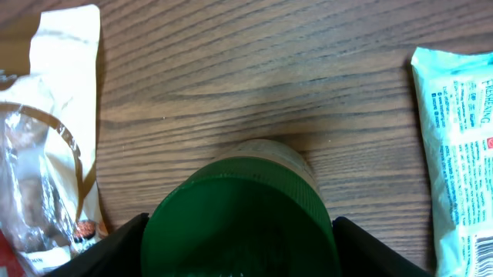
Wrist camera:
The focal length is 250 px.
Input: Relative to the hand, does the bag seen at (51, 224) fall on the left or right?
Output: left
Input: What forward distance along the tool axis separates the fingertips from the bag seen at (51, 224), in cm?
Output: 4.9 cm
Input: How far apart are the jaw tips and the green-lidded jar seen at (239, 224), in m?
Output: 0.026 m
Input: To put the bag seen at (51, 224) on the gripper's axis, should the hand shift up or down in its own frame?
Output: down
